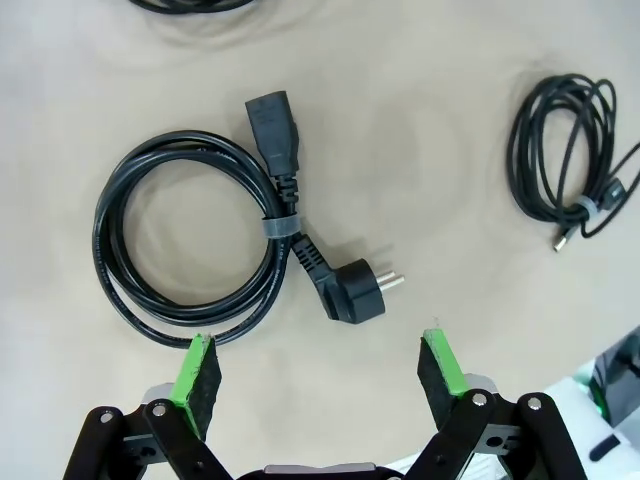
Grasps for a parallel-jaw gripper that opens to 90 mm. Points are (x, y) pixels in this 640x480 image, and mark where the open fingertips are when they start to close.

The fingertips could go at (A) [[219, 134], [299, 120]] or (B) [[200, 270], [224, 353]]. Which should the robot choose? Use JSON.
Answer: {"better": "B", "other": "off_balance"}

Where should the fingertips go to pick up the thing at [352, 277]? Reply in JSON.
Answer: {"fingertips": [[245, 233], [320, 214]]}

